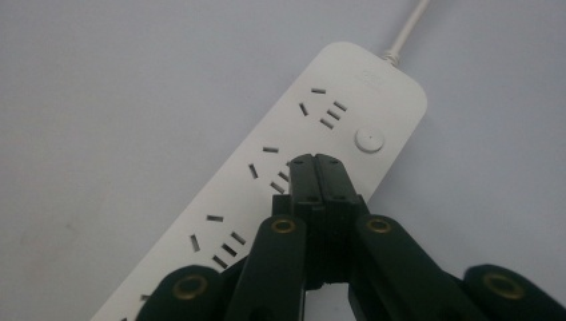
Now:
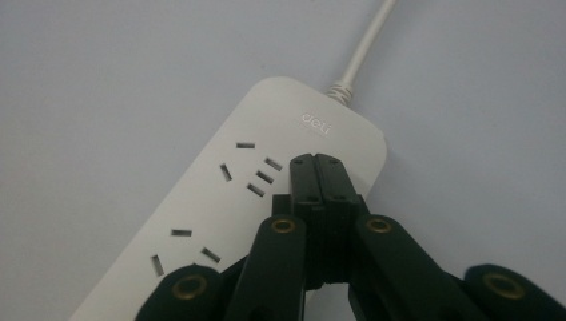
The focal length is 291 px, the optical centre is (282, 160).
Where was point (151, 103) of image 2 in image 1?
[229, 62]
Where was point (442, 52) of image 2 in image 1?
[472, 37]
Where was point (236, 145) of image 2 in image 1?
[311, 91]
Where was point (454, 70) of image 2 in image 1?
[482, 52]
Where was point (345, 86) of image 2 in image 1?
[393, 54]
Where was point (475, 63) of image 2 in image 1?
[501, 47]
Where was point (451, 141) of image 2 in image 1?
[476, 109]
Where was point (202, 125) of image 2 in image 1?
[271, 81]
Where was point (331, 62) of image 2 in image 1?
[378, 38]
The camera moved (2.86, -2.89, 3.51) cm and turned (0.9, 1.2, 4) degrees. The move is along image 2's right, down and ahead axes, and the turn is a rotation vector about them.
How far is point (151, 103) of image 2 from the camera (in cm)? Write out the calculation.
In image 1: (229, 62)
Lens distortion: small
Without the rotation = (229, 62) rotated by (-0.9, -1.2, -4) degrees = (216, 71)
Shift in x = 216 - 151 = 65 px
Pixels from centre = 216 - 282 = -66 px
Depth = (focal length × move right - pixels from centre × move ahead) / shift = (291 × 2.86 - (-66) × 3.51) / 65 = (832.26 - (-231.66)) / 65 = 1063.92 / 65 = 16.4 cm
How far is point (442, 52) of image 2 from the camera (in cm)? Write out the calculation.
In image 1: (472, 37)
Lens distortion: small
Without the rotation = (472, 37) rotated by (-0.9, -1.2, -4) degrees = (454, 31)
Shift in y = 31 - 52 = -21 px
Pixels from centre = 31 - 160 = -129 px
Depth = (focal length × move down - pixels from centre × move ahead) / shift = (291 × (-2.89) - (-129) × 3.51) / (-21) = (-840.99 - (-452.79)) / (-21) = -388.2 / (-21) = 18.5 cm
